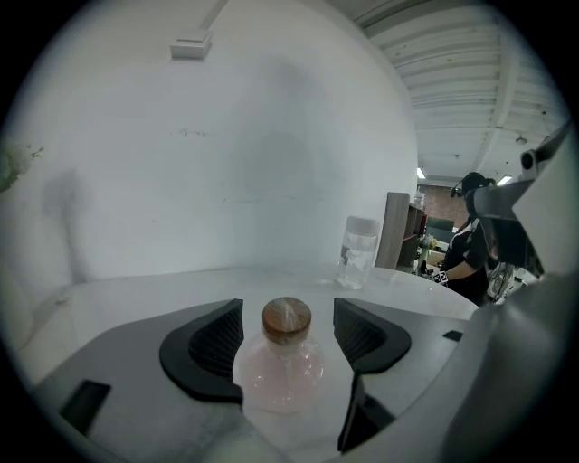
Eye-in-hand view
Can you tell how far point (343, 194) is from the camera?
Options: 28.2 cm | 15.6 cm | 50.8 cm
50.8 cm
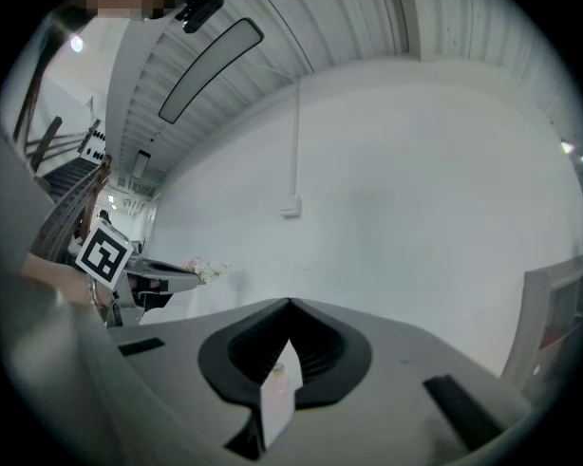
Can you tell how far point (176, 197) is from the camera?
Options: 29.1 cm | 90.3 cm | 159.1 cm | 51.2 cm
159.1 cm
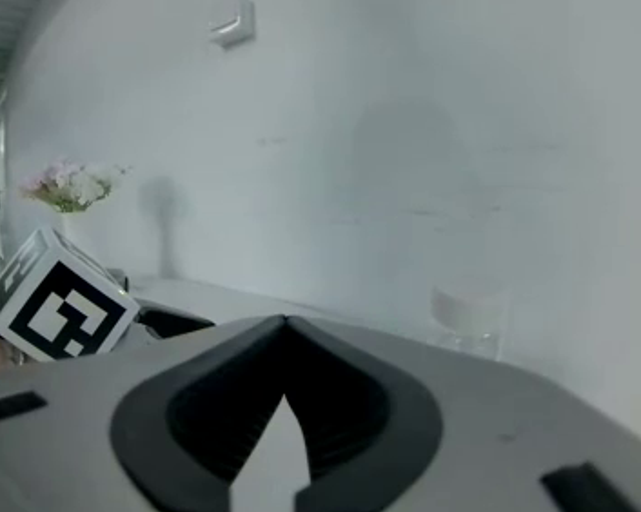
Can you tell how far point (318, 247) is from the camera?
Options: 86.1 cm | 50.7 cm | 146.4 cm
50.7 cm
